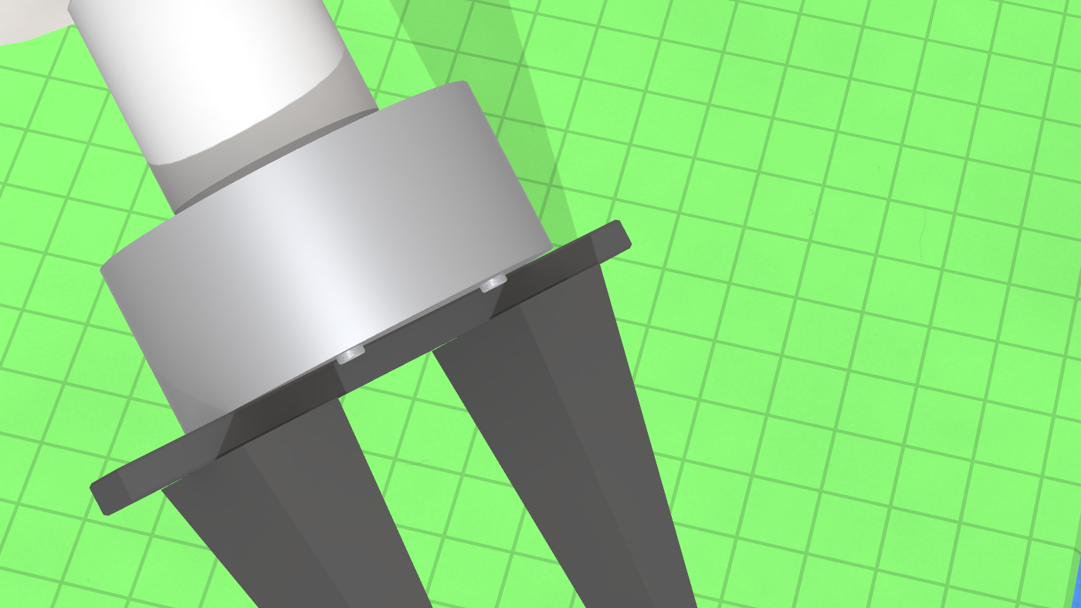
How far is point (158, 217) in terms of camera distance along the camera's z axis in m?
0.735

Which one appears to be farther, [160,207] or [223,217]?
[160,207]

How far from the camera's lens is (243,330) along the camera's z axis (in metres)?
0.468

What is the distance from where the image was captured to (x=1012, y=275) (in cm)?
72.5

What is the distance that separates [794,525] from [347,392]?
227 mm

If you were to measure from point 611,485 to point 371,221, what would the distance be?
0.073 meters

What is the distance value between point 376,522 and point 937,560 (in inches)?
9.69

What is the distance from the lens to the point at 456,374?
20.56 inches

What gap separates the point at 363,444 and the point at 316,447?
23.3 cm

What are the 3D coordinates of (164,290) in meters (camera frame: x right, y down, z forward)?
(-0.062, -0.002, 0.474)

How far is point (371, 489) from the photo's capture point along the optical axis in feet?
1.558

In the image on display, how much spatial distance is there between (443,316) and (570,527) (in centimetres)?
4.6

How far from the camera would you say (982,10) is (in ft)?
2.509

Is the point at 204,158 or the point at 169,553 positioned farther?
the point at 169,553

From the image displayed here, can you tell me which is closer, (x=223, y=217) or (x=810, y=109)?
(x=223, y=217)

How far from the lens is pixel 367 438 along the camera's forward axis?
70.4 centimetres

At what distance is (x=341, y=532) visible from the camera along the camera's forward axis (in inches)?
18.49

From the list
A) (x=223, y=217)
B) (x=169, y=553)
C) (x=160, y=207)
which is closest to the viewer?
(x=223, y=217)

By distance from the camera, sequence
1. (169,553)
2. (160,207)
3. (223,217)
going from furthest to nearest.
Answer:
(160,207) > (169,553) > (223,217)

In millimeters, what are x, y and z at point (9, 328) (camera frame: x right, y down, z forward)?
(-134, 6, 720)

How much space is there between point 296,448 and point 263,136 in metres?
0.054

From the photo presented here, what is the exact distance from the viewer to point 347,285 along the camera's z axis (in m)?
0.464

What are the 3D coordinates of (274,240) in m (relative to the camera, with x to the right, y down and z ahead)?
(-0.043, -0.010, 0.464)
